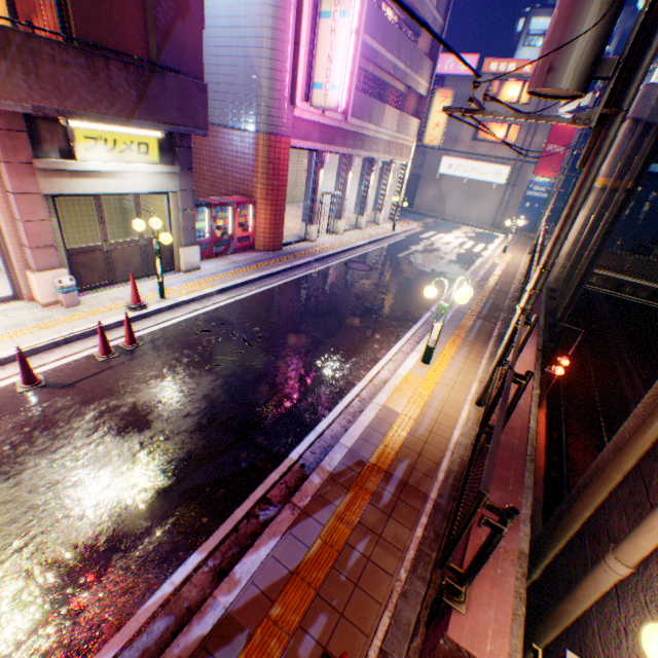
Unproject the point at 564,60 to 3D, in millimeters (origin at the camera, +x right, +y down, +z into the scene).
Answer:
(3191, -3636, 4449)

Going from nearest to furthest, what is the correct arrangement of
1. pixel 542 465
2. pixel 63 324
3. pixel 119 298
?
pixel 63 324 → pixel 119 298 → pixel 542 465

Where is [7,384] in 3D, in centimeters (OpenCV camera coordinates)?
(-596, 102, 610)

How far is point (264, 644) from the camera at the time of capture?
10.9ft

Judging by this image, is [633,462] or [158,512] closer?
[633,462]

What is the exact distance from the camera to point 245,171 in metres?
13.4

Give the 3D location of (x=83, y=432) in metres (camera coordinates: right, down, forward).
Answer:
(-4.05, 1.71, 5.43)

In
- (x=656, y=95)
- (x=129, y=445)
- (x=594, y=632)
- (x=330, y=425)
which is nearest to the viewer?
(x=594, y=632)

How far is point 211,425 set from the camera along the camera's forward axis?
5949 mm

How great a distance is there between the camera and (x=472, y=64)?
91.9 ft

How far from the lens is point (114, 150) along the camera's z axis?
8195mm

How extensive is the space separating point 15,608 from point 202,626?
1.99 m

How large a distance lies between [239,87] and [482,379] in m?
13.2

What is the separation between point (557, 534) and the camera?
4539 mm

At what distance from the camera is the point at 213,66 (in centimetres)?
1252

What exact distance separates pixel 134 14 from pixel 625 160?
2228 centimetres

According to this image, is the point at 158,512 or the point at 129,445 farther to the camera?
the point at 129,445

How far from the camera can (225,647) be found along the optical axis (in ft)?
10.7

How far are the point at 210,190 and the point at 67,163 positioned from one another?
7.83 metres

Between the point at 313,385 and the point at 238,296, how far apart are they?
487cm

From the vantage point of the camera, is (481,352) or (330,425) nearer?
(330,425)

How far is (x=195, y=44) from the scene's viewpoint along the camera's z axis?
26.7 ft

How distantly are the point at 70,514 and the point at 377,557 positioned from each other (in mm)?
4043
